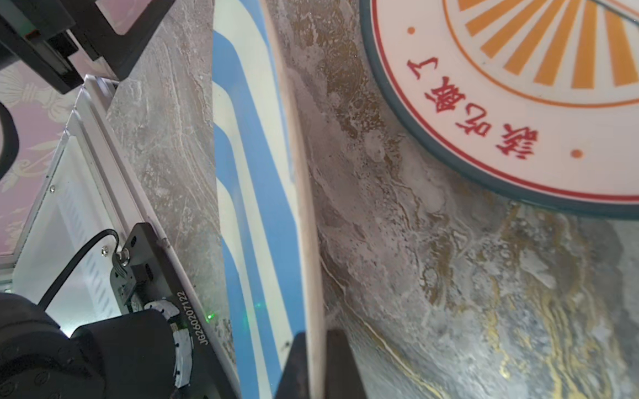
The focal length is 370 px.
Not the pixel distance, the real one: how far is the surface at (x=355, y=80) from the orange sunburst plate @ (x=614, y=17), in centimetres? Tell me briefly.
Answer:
From the surface at (x=355, y=80) to the orange sunburst plate @ (x=614, y=17) it is 12.1 centimeters.
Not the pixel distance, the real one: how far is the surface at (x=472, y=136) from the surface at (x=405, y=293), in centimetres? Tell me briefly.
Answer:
From the surface at (x=472, y=136) to the surface at (x=405, y=293) it is 8.2 centimeters.
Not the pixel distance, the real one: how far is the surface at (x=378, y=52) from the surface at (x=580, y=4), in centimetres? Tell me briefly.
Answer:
From the surface at (x=378, y=52) to the surface at (x=580, y=4) it is 8.6 centimeters.
